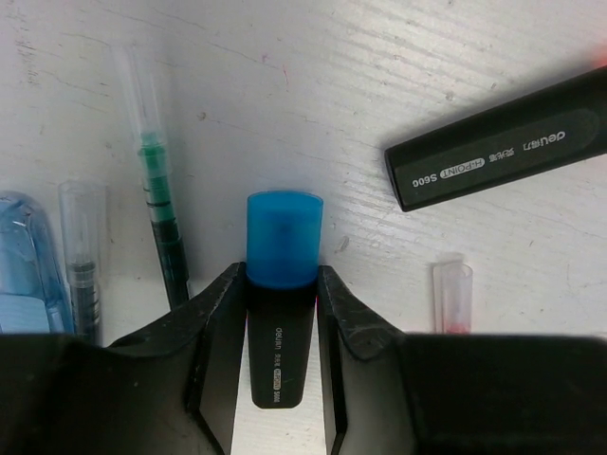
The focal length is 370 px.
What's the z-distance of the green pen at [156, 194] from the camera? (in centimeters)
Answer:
12.6 centimeters.
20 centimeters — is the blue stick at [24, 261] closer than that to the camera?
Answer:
Yes.
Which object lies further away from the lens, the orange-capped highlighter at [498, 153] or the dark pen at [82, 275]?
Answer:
The dark pen.
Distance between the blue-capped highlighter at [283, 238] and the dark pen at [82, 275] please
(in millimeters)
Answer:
83 millimeters.
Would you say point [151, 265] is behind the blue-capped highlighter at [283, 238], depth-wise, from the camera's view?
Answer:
Yes.
